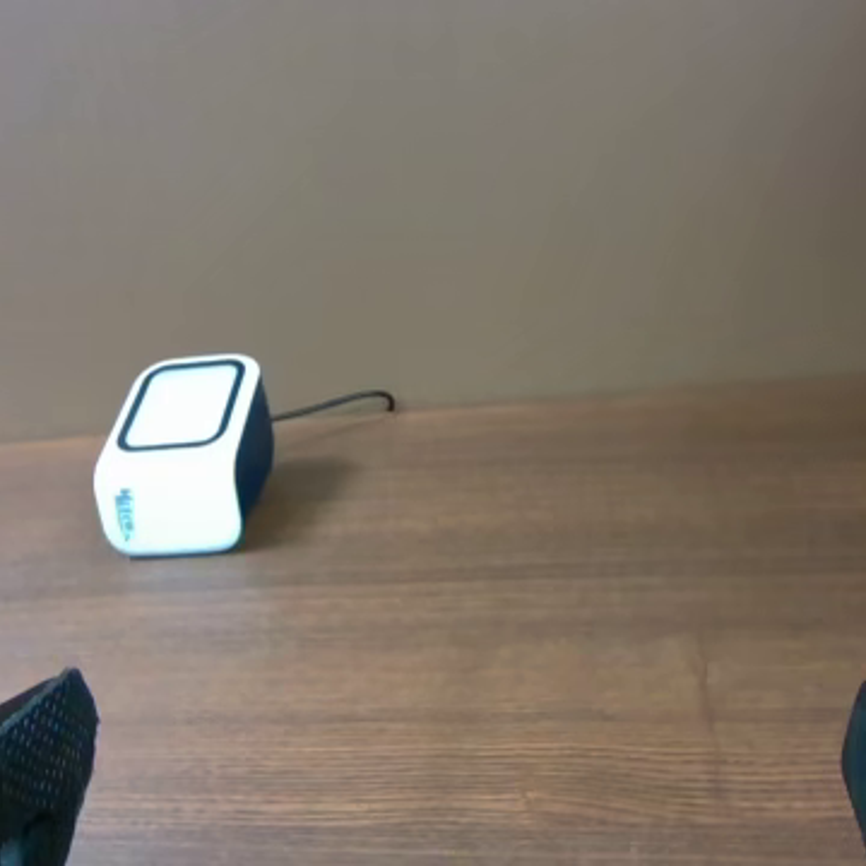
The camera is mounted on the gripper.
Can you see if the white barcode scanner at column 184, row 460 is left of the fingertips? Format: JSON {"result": true}
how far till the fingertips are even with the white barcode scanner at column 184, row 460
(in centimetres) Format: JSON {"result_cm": 34.2}
